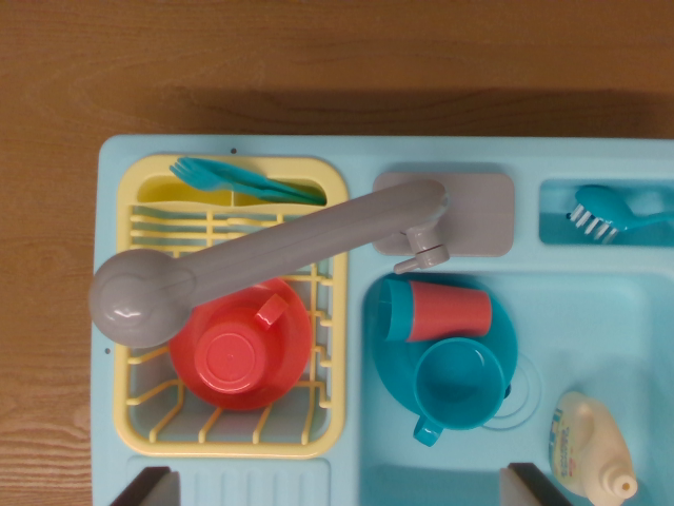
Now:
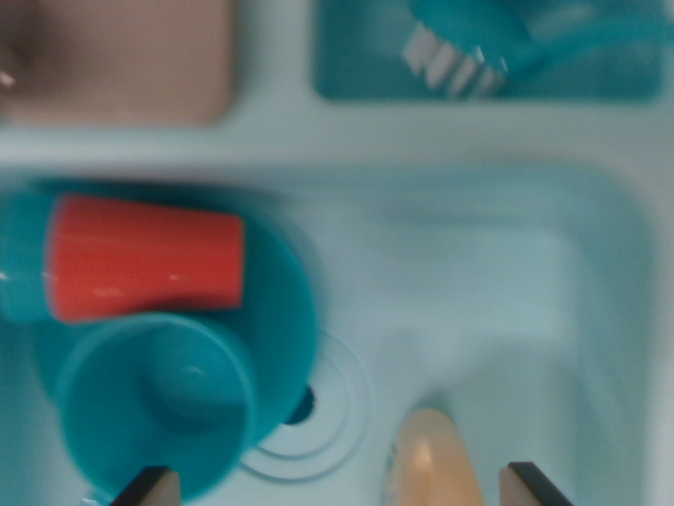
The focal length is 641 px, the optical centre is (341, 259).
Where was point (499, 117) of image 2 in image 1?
[622, 252]
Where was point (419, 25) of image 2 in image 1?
[581, 209]
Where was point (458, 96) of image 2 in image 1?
[599, 239]
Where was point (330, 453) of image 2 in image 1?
[520, 415]
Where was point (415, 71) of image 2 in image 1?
[577, 226]
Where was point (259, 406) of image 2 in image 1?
[488, 387]
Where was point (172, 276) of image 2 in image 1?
[461, 320]
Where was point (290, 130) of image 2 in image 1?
[530, 257]
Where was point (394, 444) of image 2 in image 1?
[557, 409]
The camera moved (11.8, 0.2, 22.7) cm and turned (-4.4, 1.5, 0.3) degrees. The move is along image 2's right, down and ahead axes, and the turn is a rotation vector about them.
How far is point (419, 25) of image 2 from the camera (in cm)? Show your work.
Match in image 1: (581, 209)
Lens distortion: small
Without the rotation = (581, 209) rotated by (4.4, -1.5, -0.3) degrees = (564, 159)
Parallax in x = 564 - 419 = 145 px
Pixels from centre = 564 - 341 = 223 px
Depth = (focal length × move right - pixels from centre × move ahead) / parallax = (641 × 11.8 - 223 × 22.7) / 145 = (7563.8 - 5062.1) / 145 = 2501.7 / 145 = 17.3 cm
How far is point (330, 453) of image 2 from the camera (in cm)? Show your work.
Match in image 1: (520, 415)
Lens distortion: small
Without the rotation = (520, 415) rotated by (4.4, -1.5, -0.3) degrees = (500, 362)
Parallax in x = 500 - 330 = 170 px
Pixels from centre = 500 - 341 = 159 px
Depth = (focal length × move right - pixels from centre × move ahead) / parallax = (641 × 11.8 - 159 × 22.7) / 170 = (7563.8 - 3609.3) / 170 = 3954.5 / 170 = 23.3 cm
